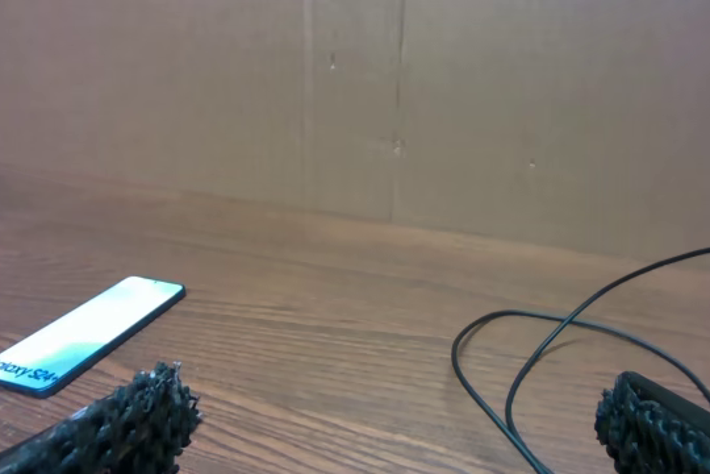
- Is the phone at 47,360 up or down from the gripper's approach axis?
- down
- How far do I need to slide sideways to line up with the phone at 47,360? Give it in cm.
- 29.7 centimetres to the left
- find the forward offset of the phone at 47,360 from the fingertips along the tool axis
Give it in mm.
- roughly 201 millimetres
